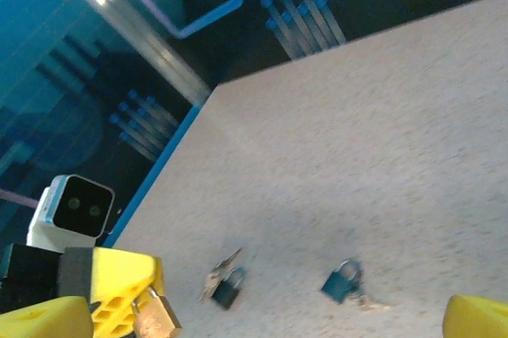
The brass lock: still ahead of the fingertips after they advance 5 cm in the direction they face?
yes
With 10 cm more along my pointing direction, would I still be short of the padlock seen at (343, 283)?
yes
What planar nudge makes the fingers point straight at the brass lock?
5.9 cm left; 8.5 cm down
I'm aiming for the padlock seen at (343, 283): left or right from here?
right
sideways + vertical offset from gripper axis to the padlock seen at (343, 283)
7.4 cm right; 15.5 cm down
